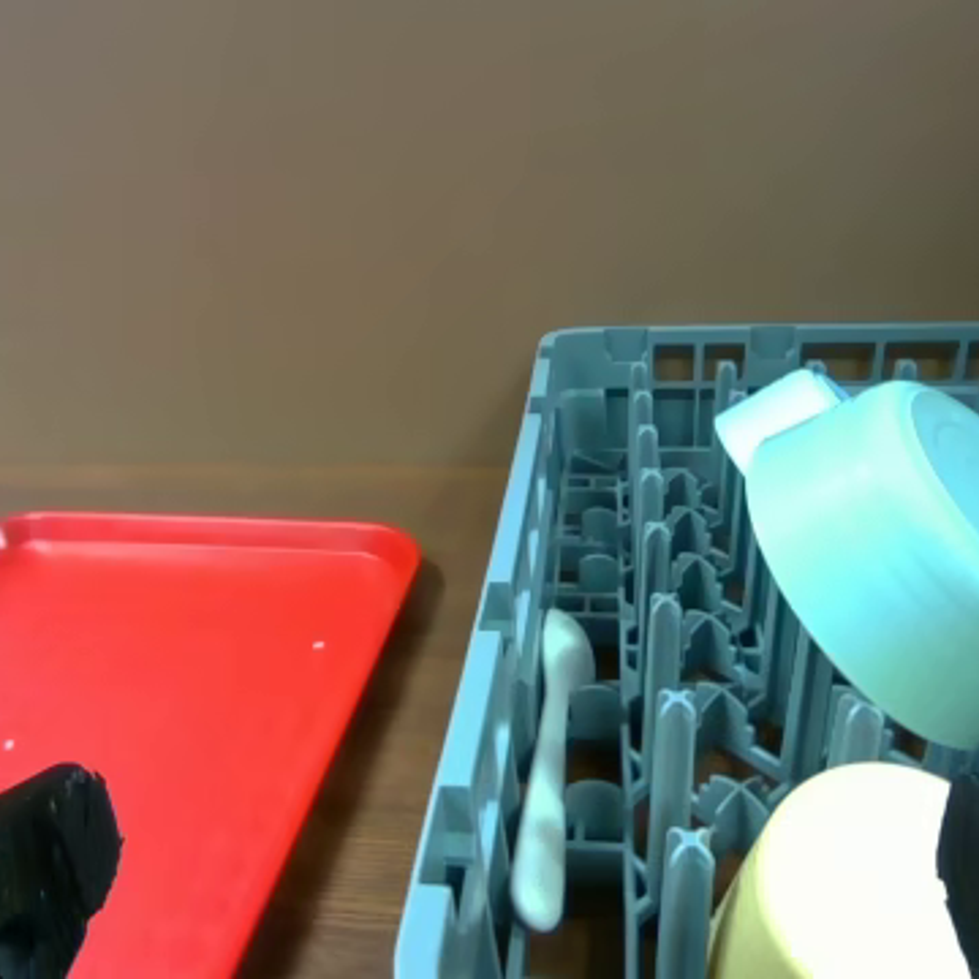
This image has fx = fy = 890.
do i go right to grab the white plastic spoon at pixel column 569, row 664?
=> yep
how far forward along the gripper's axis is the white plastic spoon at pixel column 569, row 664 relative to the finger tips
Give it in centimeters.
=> roughly 22.8 cm
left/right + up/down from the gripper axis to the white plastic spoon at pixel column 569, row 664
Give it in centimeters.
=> right by 1.8 cm, then down by 14.6 cm
